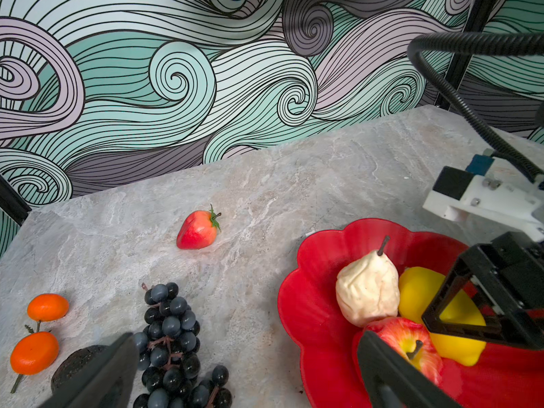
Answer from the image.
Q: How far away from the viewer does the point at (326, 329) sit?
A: 27.7 centimeters
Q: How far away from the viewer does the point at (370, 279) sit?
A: 24.4 centimeters
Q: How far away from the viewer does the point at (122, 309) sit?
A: 30.4 centimeters
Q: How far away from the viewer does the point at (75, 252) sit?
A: 38.3 centimeters
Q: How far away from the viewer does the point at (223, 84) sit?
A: 51.6 centimeters
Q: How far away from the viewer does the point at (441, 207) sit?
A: 24.4 centimeters
